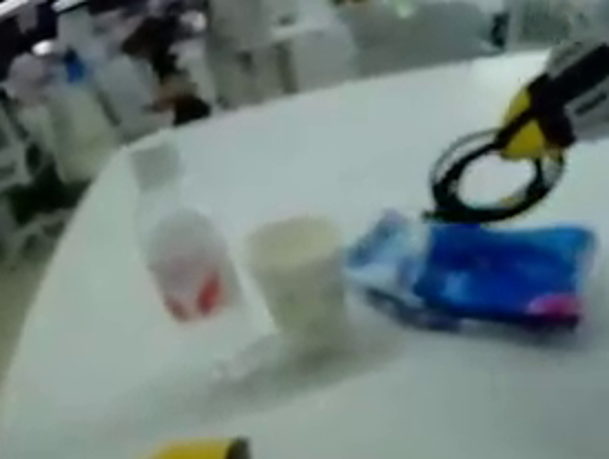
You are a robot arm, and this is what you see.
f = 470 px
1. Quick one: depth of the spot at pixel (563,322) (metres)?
0.277 metres
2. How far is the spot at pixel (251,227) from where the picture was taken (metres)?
0.555 metres
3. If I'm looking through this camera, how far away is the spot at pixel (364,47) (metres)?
2.610 metres
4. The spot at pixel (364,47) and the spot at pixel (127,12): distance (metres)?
1.735 metres
